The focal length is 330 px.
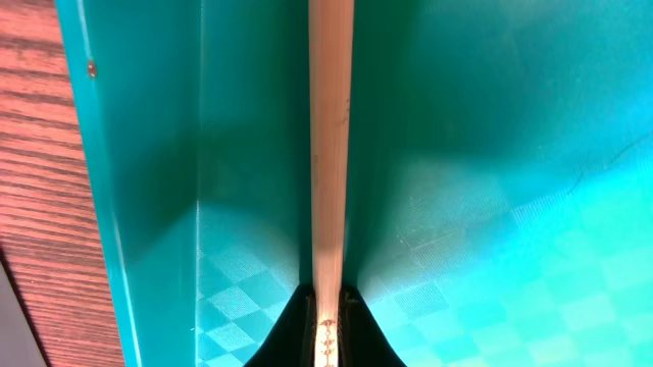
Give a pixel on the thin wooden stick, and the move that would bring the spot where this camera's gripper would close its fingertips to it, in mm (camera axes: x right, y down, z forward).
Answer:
(331,133), offset (2, -45, -24)

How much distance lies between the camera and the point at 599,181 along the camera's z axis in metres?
0.074

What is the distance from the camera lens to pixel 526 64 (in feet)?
0.206

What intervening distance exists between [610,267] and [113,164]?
0.131 meters

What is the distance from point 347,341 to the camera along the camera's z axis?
0.211ft

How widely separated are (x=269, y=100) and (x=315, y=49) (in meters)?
0.014

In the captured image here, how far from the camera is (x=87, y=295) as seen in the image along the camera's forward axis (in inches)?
4.40

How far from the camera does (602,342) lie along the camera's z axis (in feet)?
0.339

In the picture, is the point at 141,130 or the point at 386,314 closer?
the point at 141,130

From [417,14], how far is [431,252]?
58 mm

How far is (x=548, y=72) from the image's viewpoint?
6.3cm

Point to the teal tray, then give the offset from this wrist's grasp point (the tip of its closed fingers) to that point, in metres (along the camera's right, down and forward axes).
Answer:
(490, 153), offset (0.037, -0.041, -0.022)

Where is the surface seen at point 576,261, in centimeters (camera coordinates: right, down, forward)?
(6.6, 2.0, 8.7)

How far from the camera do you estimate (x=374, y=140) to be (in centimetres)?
7.3

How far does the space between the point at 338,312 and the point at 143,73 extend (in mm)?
78

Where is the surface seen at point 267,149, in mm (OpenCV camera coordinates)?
(-14, -8, 76)

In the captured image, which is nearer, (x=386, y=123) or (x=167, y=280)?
(x=386, y=123)

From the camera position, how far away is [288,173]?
0.079 metres
